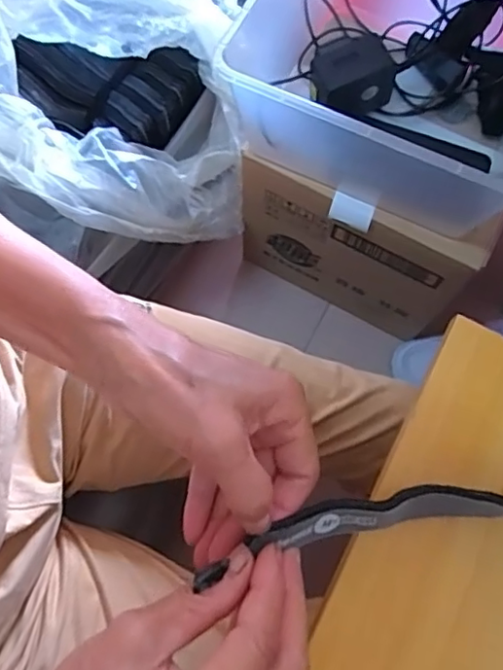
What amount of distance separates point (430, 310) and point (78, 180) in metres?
0.440

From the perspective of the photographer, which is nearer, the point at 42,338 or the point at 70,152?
the point at 42,338

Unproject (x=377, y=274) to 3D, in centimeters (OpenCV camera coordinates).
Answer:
(15.4, -7.7, 69.6)

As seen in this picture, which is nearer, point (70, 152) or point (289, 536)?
point (289, 536)

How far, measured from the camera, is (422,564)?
29.8 centimetres

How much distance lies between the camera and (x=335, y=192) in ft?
1.930

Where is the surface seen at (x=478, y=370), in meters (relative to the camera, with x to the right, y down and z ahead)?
(0.125, 0.017, 0.320)

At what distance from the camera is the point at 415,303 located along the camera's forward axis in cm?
71.9

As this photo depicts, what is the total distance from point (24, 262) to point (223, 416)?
0.119 meters

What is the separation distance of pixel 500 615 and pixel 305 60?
21.93 inches

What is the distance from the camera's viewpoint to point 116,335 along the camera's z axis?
0.253 meters

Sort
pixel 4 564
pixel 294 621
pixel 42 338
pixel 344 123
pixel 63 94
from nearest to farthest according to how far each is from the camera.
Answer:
1. pixel 294 621
2. pixel 42 338
3. pixel 4 564
4. pixel 344 123
5. pixel 63 94

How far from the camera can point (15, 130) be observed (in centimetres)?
53.3

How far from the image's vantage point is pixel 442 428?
1.045 ft

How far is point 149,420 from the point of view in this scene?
0.252 m

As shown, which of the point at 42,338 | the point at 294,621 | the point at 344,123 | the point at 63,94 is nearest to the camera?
the point at 294,621

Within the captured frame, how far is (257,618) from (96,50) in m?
0.639

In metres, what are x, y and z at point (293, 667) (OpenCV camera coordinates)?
(0.017, 0.123, 0.238)

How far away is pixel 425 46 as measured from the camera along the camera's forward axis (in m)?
0.591

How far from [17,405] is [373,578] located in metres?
0.240

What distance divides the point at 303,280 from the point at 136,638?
0.646 m

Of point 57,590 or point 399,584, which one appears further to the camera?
point 57,590

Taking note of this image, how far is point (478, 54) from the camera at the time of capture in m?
0.585
